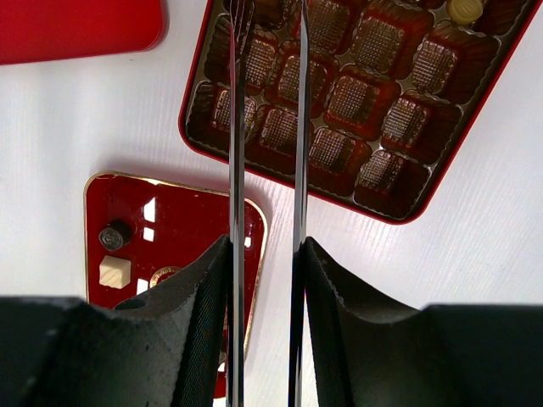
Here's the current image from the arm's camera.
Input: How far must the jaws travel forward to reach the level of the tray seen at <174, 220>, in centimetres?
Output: 10.4 centimetres forward.
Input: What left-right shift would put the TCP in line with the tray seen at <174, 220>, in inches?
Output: About 3.5 inches left.
